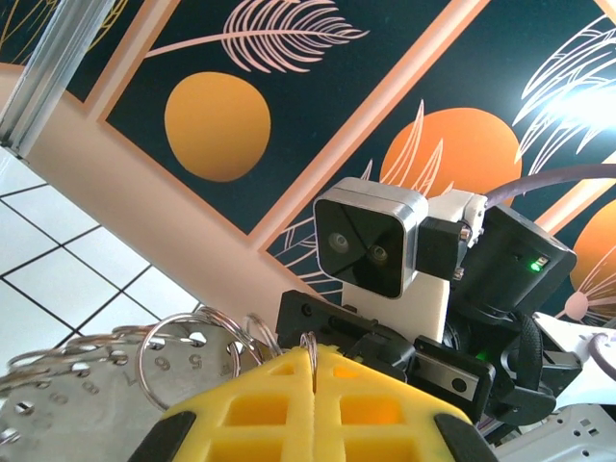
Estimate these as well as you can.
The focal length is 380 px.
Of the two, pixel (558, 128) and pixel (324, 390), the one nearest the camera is pixel (324, 390).
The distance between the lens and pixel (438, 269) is 16 cm.
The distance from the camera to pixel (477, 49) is 56 cm.
